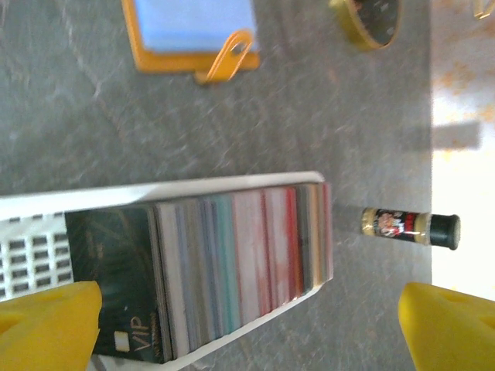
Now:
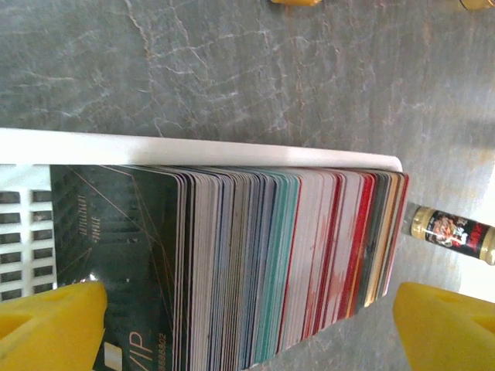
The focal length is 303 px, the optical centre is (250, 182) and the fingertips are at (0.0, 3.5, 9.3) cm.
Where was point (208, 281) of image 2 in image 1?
[177, 273]
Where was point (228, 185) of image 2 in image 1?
[181, 209]
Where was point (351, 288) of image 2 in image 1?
[295, 274]
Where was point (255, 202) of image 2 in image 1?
[201, 217]
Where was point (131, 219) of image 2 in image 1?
[122, 240]
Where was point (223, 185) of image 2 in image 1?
[177, 209]
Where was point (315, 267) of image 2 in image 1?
[258, 259]
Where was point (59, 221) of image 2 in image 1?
[74, 251]
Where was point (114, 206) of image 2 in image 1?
[110, 235]
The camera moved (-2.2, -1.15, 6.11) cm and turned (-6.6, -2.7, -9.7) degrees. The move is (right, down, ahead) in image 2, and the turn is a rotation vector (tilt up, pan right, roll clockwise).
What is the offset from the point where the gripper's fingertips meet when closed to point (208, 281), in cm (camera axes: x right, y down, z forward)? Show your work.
Same point in image 1: (177, 273)
Lens distortion: small
Corrected for the turn = (177, 273) rotated by (6.6, 2.7, 9.7) degrees = (183, 224)
Shift in y = 224 − 281 = -57 px
Pixels from centre = 224 − 182 = 42 px
Depth = (focal length × move down − pixels from centre × move ahead) / shift = (303 × (-1.15) − 42 × 6.11) / (-57) = (-348.45 − 256.62) / (-57) = -605.07 / (-57) = 10.6 cm
Right of the camera = (x − centre x) × depth / focal length = (208 − 250) × 10.6 / 303 = -1.5 cm
Down from the camera = (y − centre y) × depth / focal length = (281 − 182) × 10.6 / 303 = 3.5 cm
Offset = (right, down, depth) − fingertips = (-1.5, 3.5, 10.6) − (0.0, 3.5, 9.3) = (-1.5, 0.0, 1.3) cm
Would closing now pinch that exact spot? maybe
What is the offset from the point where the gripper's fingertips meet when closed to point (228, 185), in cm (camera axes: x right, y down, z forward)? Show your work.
Same point in image 1: (181, 209)
Lens distortion: small
Corrected for the turn = (181, 209) rotated by (6.6, 2.7, 9.7) degrees = (195, 163)
Shift in x = 195 − 228 = -33 px
Pixels from centre = 195 − 250 = -55 px
Depth = (focal length × move right − pixels from centre × move ahead) / shift = (303 × (-2.2) − (-55) × 6.11) / (-33) = (-666.6 − (-336.05)) / (-33) = -330.55 / (-33) = 10.0 cm
Right of the camera = (x − centre x) × depth / focal length = (228 − 250) × 10.0 / 303 = -0.7 cm
Down from the camera = (y − centre y) × depth / focal length = (185 − 182) × 10.0 / 303 = 0.1 cm
Offset = (right, down, depth) − fingertips = (-0.7, 0.1, 10.0) − (0.0, 3.5, 9.3) = (-0.7, -3.4, 0.7) cm
Would closing now pinch that exact spot? no
